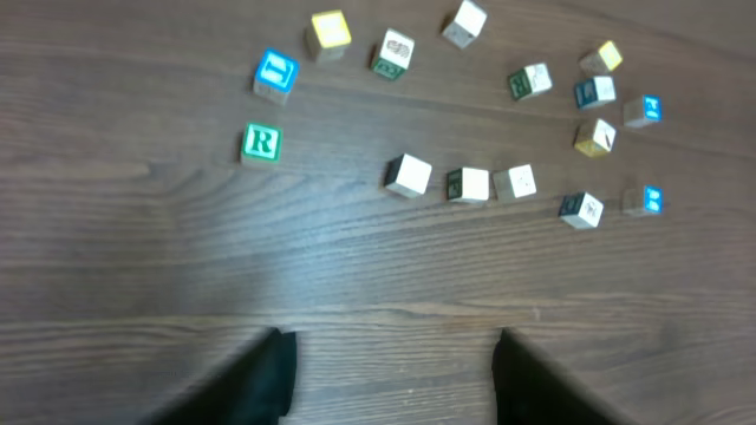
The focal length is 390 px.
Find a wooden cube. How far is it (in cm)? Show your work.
Position in the image: (408, 176)
Opposite edges: (389, 169), (428, 182)
Span in pixels = √((428 - 389)² + (182 - 169)²) = 41 px
Real span ≈ 4.0 cm
Distance from the camera = focal length · real span / span in pixels = 390 · 4.0 / 41 = 38.0 cm
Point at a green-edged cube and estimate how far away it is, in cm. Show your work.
Position in the image: (264, 136)
Opposite edges: (242, 144), (281, 144)
Span in pixels = 281 - 242 = 39 px
Real span ≈ 3.1 cm
Distance from the camera = focal length · real span / span in pixels = 390 · 3.1 / 39 = 31.0 cm
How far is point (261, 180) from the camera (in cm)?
34.3
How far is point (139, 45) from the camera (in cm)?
31.9
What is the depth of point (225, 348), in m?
0.318
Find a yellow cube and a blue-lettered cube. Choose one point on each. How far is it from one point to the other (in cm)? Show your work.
Yellow cube: pixel (328, 37), depth ≈ 34.6 cm
Blue-lettered cube: pixel (277, 71), depth ≈ 32.6 cm
Gap across the image ≈ 5.7 cm
Depth gap = 34.6 - 32.6 = 2.0 cm
Total distance = √(gap across the image² + depth gap²) = √(5.7² + 2.0²) = 6.0 cm
